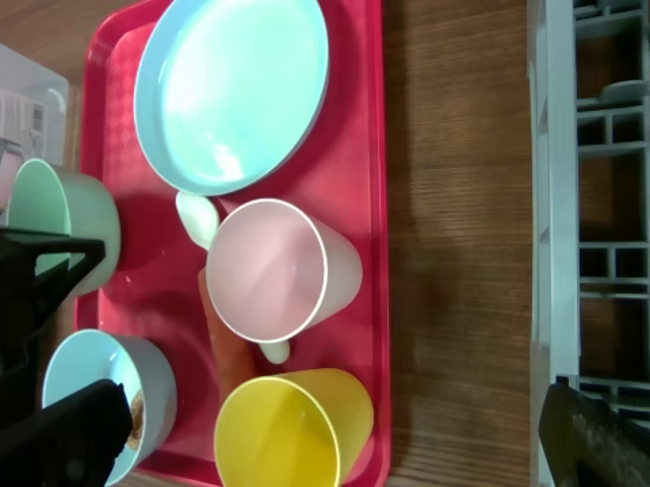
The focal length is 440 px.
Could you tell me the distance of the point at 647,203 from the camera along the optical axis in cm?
21.6

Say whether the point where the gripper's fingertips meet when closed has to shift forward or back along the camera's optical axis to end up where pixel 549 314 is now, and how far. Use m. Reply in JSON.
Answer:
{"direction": "forward", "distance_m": 0.073}

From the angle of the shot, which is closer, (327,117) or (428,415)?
(428,415)

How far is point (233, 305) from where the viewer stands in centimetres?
25.8

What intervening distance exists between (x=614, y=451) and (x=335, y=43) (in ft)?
1.03

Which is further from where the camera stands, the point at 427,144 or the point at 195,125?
the point at 195,125

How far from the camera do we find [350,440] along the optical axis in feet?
0.76

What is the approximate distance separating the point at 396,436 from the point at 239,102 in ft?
0.90

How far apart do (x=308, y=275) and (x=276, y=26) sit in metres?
0.20

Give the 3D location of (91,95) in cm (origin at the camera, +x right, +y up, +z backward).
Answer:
(-22.5, 14.3, -42.4)

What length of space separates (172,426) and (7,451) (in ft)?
1.09

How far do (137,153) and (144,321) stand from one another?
152mm

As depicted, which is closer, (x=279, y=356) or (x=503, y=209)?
(x=503, y=209)

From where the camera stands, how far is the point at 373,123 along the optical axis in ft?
0.98

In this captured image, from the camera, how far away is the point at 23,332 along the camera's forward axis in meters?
0.26

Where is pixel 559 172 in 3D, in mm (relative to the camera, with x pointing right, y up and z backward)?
(89, 27, -164)

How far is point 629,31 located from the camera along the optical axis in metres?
0.24

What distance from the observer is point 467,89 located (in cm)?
28.0

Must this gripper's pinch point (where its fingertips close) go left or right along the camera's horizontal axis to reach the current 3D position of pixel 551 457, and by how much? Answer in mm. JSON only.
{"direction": "right", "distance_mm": 46}

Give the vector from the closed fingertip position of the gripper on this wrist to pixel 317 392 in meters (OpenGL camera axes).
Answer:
(-0.005, -0.044, -0.137)

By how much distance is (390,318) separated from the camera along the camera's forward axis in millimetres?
290

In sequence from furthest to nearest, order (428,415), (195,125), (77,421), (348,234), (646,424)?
(195,125), (348,234), (428,415), (646,424), (77,421)

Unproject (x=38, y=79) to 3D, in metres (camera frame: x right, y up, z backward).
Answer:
(-0.278, 0.160, -0.426)

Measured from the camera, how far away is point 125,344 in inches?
13.55

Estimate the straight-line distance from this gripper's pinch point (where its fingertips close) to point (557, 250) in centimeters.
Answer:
11.4

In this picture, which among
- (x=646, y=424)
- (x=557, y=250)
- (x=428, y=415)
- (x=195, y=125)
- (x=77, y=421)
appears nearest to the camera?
(x=77, y=421)

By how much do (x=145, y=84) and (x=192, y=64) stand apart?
4.5 centimetres
